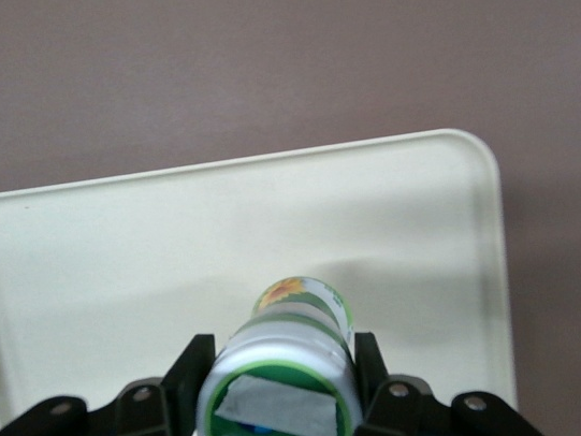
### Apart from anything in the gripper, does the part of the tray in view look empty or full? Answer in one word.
Empty

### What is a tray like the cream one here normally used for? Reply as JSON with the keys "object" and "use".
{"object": "tray", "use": "holding or carrying items"}

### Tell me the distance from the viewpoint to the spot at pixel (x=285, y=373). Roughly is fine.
124 millimeters

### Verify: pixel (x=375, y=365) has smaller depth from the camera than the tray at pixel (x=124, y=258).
yes

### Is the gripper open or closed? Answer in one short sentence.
The gripper is closed around a white and green container.

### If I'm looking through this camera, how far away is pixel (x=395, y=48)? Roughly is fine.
267 millimeters

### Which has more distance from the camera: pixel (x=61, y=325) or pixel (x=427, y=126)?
pixel (x=61, y=325)

